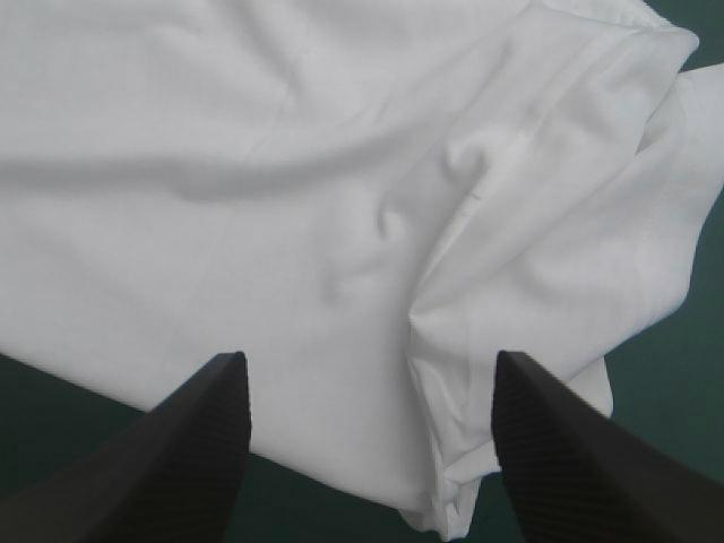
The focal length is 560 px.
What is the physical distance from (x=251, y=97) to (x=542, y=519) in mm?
214

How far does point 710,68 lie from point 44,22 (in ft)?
0.998

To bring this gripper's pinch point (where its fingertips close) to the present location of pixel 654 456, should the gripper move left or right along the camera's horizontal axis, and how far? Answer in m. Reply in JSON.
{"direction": "right", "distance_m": 0.040}

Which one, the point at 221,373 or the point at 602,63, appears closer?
the point at 221,373

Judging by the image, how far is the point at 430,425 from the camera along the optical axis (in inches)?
8.33

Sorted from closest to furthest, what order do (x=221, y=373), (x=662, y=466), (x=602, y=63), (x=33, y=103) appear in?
(x=662, y=466)
(x=221, y=373)
(x=602, y=63)
(x=33, y=103)

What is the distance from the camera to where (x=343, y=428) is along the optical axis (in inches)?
9.49

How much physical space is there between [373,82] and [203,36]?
0.086m

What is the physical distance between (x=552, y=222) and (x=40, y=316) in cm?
23.9

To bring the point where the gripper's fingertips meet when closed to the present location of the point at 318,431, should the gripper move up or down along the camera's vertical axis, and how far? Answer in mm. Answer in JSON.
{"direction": "down", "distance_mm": 49}

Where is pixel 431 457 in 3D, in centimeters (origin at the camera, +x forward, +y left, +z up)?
(21.4, -2.7, -8.1)

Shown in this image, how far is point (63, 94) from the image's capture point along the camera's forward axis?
0.278 m

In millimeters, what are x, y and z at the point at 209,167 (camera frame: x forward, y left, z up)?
(260, 70, 36)

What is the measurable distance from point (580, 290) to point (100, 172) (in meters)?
0.223

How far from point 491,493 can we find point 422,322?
81mm

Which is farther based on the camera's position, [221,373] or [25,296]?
[25,296]

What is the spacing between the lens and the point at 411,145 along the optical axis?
235mm

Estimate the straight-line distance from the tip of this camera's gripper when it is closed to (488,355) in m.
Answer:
0.098

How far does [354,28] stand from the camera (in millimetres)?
249

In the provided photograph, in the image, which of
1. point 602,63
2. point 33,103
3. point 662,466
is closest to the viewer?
point 662,466

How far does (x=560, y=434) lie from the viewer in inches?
3.39

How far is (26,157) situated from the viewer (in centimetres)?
27.8

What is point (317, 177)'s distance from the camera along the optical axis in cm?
24.9

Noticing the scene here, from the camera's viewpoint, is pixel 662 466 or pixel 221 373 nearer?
pixel 662 466

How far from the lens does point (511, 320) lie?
210mm

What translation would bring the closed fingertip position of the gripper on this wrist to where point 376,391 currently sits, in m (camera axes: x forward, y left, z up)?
(0.117, -0.005, -0.031)

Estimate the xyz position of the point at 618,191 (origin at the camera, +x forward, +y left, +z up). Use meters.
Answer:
(0.207, -0.095, 0.020)
